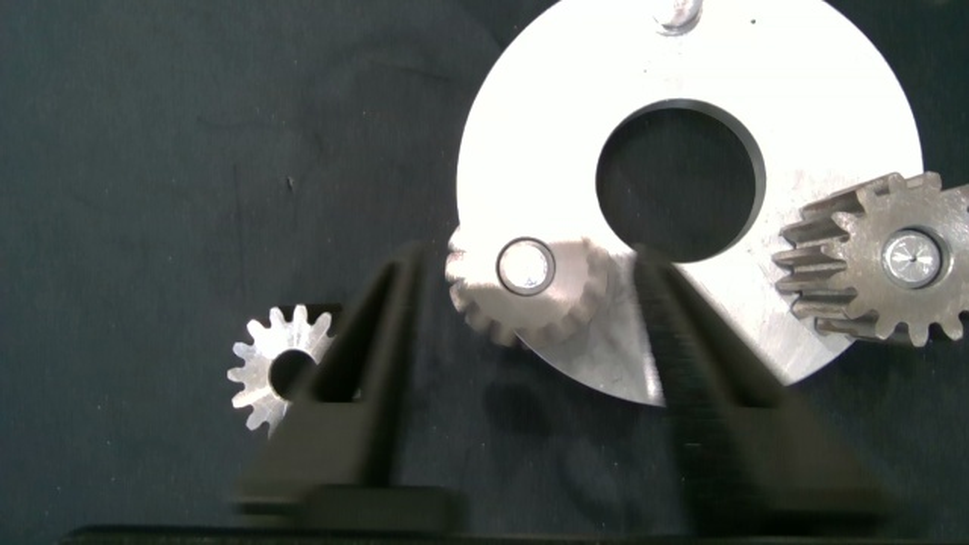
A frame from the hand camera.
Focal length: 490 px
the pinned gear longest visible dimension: 1.5 inches.
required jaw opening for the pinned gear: 1.0 inches.
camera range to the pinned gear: 4.8 inches.
